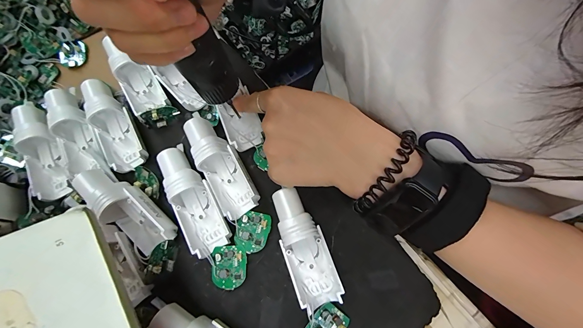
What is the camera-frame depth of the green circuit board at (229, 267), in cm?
24.0
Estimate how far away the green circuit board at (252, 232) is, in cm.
24.8
